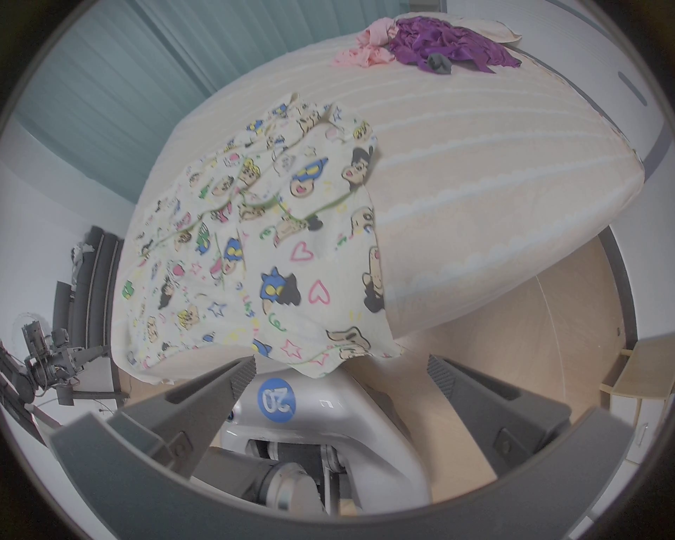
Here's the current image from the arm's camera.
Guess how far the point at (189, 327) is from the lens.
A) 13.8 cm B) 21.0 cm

B) 21.0 cm

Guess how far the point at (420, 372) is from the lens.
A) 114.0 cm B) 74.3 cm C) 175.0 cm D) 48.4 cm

D) 48.4 cm

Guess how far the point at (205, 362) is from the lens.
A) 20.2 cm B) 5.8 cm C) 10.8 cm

A) 20.2 cm

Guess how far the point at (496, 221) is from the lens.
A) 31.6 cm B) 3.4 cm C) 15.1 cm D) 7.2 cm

C) 15.1 cm

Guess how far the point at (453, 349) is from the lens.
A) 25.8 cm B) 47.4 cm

B) 47.4 cm

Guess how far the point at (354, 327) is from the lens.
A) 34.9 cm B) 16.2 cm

B) 16.2 cm

